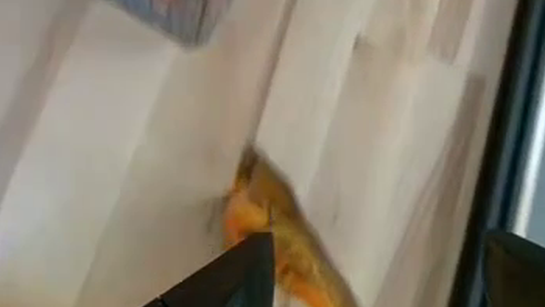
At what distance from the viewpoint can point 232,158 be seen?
26.3 cm

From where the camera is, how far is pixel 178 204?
253 mm

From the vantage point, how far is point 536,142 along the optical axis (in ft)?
0.934

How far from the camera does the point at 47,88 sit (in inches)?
9.84

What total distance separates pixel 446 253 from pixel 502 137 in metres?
0.076

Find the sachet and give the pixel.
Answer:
(287,253)

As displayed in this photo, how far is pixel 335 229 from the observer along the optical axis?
268 mm

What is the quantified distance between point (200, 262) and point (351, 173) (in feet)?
0.300

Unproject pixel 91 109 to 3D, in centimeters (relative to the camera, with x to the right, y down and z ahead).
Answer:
(-8.4, -2.0, 25.2)

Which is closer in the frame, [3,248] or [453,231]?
[3,248]

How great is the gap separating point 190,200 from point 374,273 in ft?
0.341

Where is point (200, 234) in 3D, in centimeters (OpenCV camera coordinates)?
(-3.4, 4.0, 25.3)

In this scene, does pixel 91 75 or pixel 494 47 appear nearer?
pixel 91 75

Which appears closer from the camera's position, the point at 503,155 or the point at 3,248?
the point at 3,248

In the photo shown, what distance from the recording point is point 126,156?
0.252 metres

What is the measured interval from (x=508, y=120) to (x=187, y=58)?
18.4 centimetres

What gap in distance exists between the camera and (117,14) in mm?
262

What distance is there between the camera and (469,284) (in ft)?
0.871
